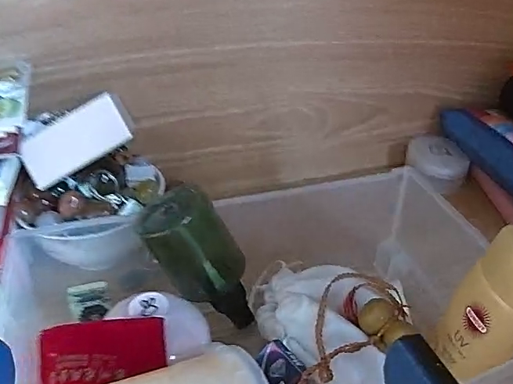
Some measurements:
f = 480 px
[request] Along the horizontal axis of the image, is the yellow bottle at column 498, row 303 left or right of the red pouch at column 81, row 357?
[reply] Right.
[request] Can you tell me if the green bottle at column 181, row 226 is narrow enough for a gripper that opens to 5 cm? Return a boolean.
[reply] True
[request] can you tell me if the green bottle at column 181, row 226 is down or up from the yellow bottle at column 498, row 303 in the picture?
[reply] Up.
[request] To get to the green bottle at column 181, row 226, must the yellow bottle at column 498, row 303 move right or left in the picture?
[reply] Left.
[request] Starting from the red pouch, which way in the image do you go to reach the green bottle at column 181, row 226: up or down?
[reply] Up.
